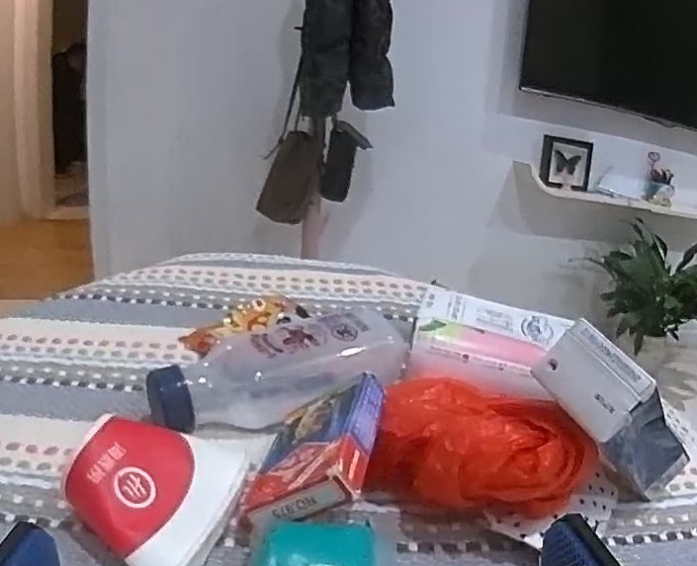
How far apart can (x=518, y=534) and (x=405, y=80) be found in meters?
1.727

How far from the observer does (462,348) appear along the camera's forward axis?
0.374 m

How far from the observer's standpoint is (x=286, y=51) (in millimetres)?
1741

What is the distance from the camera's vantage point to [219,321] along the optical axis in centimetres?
45.3

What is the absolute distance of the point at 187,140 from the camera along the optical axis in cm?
180.9

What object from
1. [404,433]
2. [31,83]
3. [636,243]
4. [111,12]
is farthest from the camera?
[31,83]

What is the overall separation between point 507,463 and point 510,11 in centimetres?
184.4

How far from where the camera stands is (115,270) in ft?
6.352

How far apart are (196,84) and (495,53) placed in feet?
3.077

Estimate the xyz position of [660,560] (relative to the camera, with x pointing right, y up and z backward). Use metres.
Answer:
(0.176, -0.146, -0.277)

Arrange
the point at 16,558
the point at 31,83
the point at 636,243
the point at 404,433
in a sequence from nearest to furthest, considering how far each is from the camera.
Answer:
the point at 16,558 < the point at 404,433 < the point at 636,243 < the point at 31,83

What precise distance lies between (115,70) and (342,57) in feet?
2.554

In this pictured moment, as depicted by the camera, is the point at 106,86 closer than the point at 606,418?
No

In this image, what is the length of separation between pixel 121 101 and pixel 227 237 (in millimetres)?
563

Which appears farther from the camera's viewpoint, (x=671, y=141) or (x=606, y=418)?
(x=671, y=141)

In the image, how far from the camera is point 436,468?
0.880ft

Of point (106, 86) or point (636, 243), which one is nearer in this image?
point (106, 86)

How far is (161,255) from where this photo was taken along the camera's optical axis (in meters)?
1.936

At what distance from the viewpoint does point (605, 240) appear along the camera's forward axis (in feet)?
6.861

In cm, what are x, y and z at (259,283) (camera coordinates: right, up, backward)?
(-7.8, 0.0, -53.0)

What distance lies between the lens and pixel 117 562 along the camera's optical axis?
0.790ft

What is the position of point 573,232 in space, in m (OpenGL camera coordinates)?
(0.806, 0.194, -2.071)

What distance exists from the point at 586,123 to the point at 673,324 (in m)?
0.740
